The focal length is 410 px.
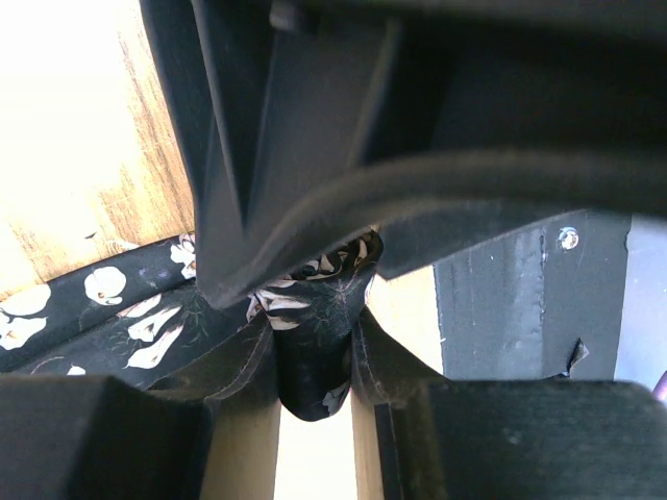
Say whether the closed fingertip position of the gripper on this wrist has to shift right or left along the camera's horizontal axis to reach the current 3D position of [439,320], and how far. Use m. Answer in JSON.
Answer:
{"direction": "right", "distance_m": 0.055}

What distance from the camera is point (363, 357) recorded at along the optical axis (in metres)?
0.09

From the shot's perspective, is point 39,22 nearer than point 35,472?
No

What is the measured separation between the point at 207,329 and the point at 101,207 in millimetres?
52

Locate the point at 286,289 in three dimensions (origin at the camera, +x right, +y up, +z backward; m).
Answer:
(-0.012, -0.008, -0.102)

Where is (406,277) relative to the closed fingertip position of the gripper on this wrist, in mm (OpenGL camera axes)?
(37, 9, -27)

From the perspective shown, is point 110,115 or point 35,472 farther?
point 110,115

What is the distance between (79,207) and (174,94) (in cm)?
5.8

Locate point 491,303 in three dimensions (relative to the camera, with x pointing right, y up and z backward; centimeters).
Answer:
(7.7, -2.4, -20.1)

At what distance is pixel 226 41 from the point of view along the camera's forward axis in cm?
6.6

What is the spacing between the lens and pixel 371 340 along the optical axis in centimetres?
10.0

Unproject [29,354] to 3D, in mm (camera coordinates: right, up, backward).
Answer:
(-98, -32, -129)

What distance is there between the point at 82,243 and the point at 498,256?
17.0cm

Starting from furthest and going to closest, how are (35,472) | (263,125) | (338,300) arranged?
(338,300) → (263,125) → (35,472)

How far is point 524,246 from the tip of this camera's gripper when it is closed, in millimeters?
110

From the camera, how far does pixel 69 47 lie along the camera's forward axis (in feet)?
0.36

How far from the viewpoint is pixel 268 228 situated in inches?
2.98

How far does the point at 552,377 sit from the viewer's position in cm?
23.7

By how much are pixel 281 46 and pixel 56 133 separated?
3.31 inches

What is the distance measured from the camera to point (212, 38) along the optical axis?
6.5 cm

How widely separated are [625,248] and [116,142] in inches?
9.86

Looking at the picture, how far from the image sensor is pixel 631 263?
230 millimetres

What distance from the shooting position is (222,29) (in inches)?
2.56

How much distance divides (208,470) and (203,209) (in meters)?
0.06

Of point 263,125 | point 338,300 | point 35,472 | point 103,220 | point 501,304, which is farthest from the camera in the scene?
point 501,304

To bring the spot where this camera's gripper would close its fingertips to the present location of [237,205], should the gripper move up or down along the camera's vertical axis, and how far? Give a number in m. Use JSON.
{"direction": "up", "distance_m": 0.029}

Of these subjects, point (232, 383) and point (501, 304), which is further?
point (501, 304)
